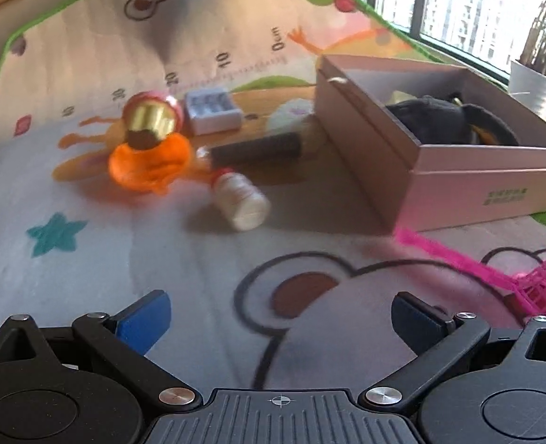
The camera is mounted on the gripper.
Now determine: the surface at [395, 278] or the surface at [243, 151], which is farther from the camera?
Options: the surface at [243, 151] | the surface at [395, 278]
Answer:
the surface at [243, 151]
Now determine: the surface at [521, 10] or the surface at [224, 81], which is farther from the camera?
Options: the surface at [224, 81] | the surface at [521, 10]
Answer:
the surface at [521, 10]
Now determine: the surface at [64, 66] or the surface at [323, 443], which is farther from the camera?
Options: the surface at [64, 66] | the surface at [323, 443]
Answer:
the surface at [64, 66]
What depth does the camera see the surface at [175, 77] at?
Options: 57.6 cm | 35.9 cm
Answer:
57.6 cm
